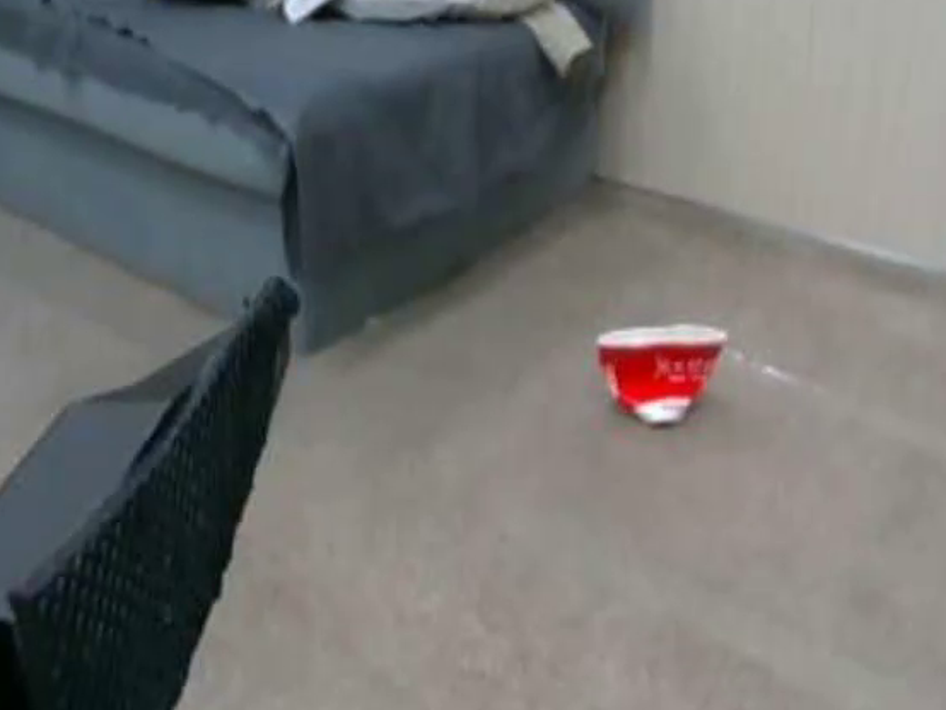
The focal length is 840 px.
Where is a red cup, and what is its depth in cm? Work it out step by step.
Pixel: (654, 367)
Edge pixels: (605, 375), (709, 375)
Size in the image = 709 − 605 = 104 px
Actual size ≈ 12.8 cm
Distance = focal length × actual size ÷ size in the image = 840 × 12.8 ÷ 104 = 103.4 cm
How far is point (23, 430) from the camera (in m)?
0.989
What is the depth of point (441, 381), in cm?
108.4
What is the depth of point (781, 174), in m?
1.500
